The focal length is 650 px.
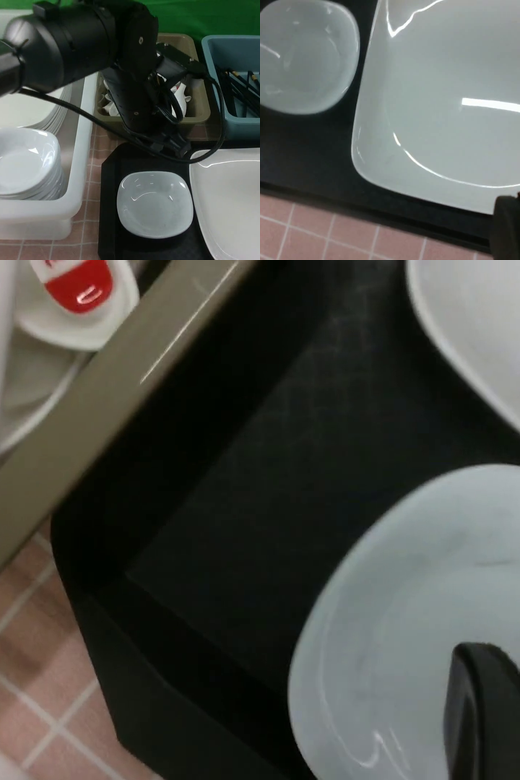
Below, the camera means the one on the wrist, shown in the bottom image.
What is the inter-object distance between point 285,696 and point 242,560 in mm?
52

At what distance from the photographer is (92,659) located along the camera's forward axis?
21.3 cm

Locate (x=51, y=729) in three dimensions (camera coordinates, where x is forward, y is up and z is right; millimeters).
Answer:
(235, -75, -74)

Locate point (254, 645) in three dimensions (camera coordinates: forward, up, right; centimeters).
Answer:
(23.5, -4.5, -0.2)

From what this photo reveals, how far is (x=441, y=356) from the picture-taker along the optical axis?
0.233 m

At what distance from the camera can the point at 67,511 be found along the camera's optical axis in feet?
0.758

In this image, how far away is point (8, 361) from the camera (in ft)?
0.609

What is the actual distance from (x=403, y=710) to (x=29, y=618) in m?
0.137

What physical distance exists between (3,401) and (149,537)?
7.3 cm

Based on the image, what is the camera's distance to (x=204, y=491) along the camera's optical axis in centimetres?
23.5

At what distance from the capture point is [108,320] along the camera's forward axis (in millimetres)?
186

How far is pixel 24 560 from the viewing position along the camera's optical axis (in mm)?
234

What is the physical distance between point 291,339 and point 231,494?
0.195 feet

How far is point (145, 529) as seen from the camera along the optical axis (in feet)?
0.772

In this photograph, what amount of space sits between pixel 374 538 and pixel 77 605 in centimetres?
10.1

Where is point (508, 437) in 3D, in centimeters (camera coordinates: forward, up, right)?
(23.3, 2.9, 8.9)

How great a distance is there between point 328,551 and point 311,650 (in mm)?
39

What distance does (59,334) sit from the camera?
0.187 metres
